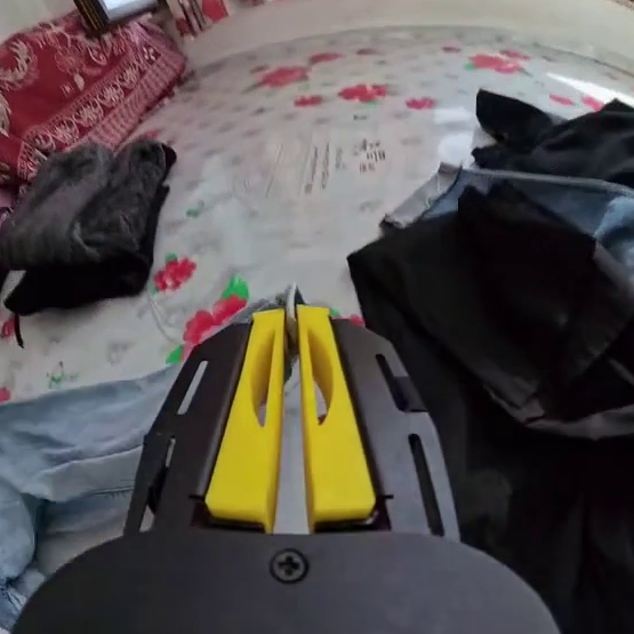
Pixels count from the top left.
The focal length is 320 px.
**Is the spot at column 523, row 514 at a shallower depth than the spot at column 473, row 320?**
yes

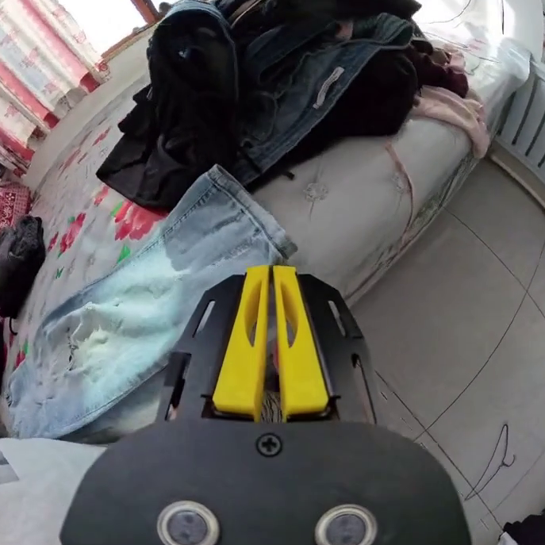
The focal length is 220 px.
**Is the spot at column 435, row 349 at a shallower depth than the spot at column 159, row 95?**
no

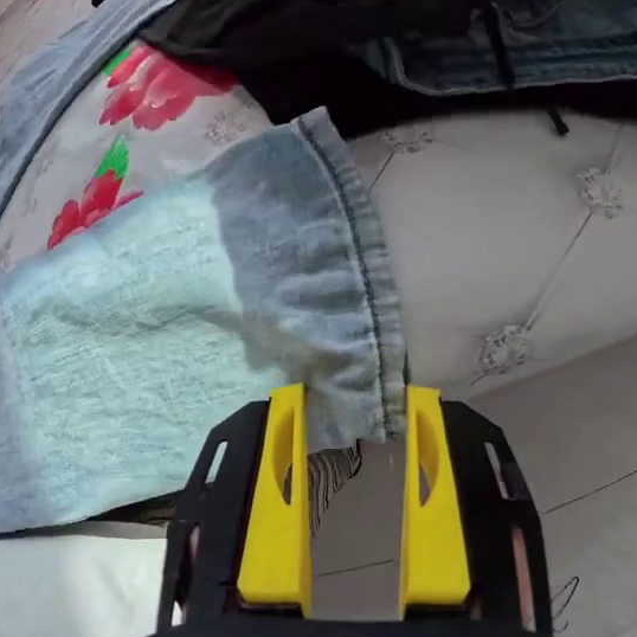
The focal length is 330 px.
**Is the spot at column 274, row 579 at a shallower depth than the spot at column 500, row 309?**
yes

